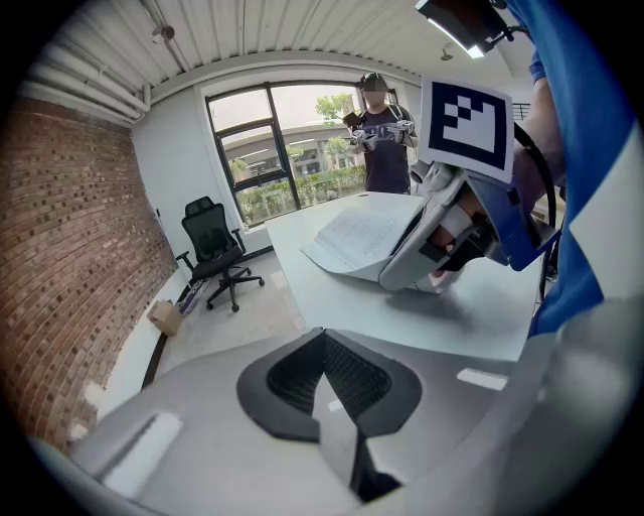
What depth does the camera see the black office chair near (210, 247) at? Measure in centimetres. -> ~148.9 cm
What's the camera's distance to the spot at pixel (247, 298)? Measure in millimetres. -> ~1447 mm
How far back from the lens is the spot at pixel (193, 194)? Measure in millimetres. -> ~1596 mm
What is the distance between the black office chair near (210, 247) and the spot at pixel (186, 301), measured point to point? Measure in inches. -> ~31.8 in
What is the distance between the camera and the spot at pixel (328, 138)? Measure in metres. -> ~2.266 m
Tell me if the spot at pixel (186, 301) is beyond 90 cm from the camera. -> yes
